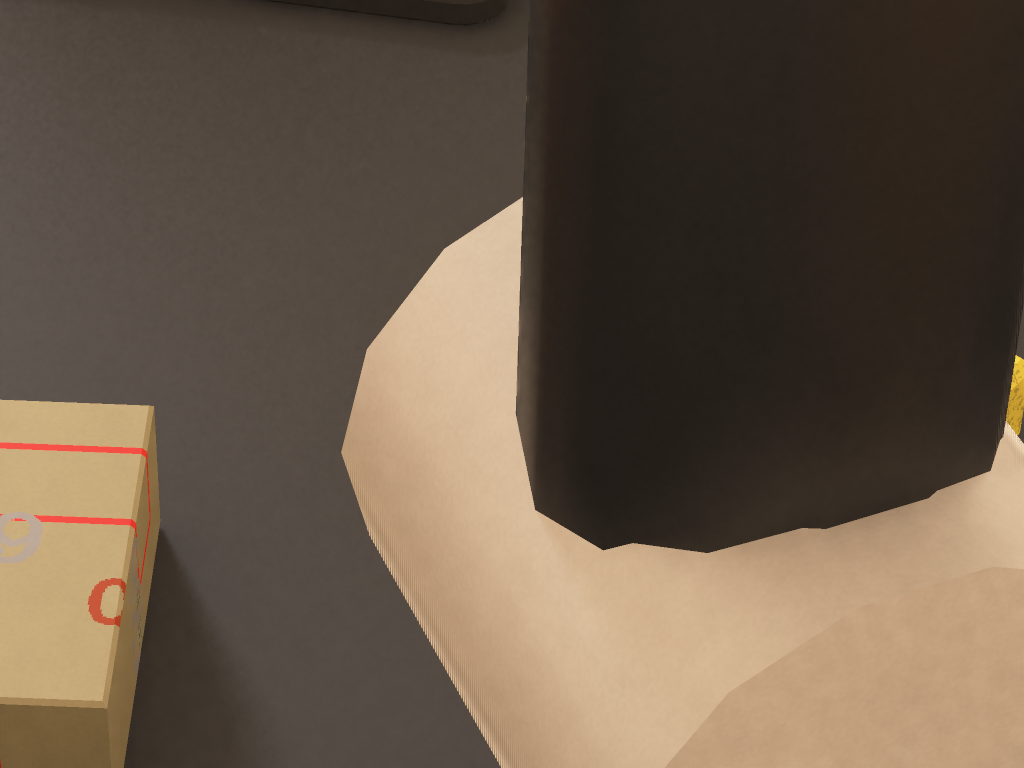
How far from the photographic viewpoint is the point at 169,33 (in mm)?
771

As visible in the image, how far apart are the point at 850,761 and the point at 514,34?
0.363 meters

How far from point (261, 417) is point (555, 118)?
0.936 feet

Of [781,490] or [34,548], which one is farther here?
[34,548]

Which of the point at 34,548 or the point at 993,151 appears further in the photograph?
the point at 34,548

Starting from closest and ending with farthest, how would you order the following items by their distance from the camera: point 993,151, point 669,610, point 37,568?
point 993,151 < point 669,610 < point 37,568

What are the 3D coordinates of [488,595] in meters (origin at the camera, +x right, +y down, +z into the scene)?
(-0.003, 0.026, 0.451)

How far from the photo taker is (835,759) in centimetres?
43.1

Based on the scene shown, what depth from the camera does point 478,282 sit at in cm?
46.6

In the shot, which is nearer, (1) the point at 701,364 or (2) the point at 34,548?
(1) the point at 701,364

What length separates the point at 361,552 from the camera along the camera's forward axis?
658 mm

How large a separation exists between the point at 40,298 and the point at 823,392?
0.323 m

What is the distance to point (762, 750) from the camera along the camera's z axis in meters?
0.424

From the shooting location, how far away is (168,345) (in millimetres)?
698

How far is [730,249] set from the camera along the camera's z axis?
39.7 cm

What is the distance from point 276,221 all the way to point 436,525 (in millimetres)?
271

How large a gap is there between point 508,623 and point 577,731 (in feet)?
0.066

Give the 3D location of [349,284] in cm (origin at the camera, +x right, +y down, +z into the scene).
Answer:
(-3.1, -1.9, 71.3)

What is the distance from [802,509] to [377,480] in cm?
7.5

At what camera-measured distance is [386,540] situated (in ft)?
1.579

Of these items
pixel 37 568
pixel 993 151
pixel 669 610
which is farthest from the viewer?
pixel 37 568

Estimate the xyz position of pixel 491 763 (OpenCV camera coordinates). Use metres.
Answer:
(-0.003, 0.064, 0.621)

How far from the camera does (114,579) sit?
61.0 centimetres
